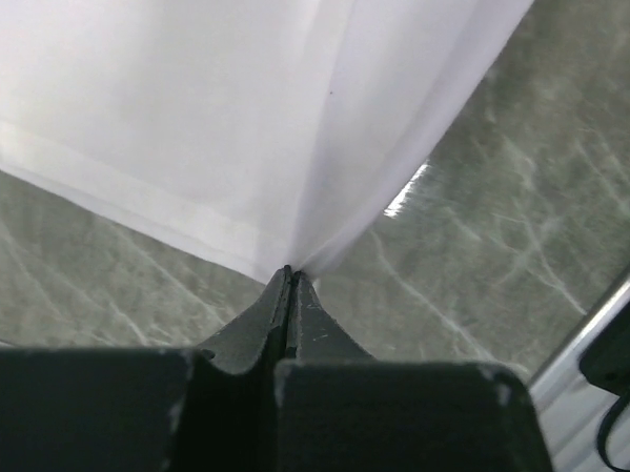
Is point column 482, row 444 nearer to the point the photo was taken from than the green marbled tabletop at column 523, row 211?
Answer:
Yes
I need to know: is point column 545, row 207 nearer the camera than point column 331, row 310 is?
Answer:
Yes
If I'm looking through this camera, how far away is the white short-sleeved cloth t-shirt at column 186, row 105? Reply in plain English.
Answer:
Relative to the camera, the white short-sleeved cloth t-shirt at column 186, row 105 sits at a depth of 0.198 m.
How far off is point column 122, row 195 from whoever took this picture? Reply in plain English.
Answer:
From the viewpoint of this photo, point column 122, row 195 is 0.219 m away.
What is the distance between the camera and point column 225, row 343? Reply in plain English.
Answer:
The range from the camera to point column 225, row 343 is 0.084 m.
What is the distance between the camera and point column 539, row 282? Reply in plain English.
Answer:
From where the picture was taken, point column 539, row 282 is about 0.225 m away.
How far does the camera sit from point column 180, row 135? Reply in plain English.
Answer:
Point column 180, row 135 has a depth from the camera of 0.204 m.
